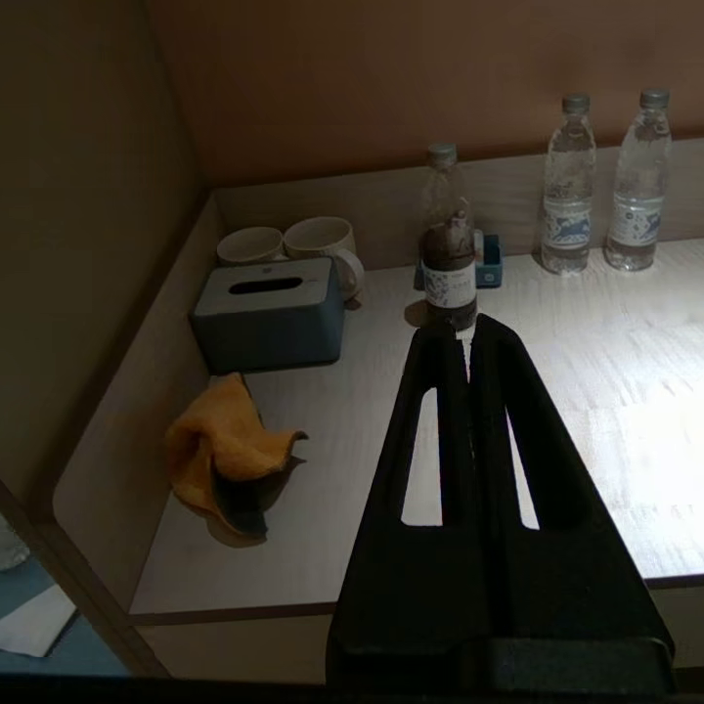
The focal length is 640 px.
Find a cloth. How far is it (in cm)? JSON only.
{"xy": [220, 443], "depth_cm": 58.1}
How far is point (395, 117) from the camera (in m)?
0.82
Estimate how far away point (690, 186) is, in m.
0.86
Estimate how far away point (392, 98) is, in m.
0.80
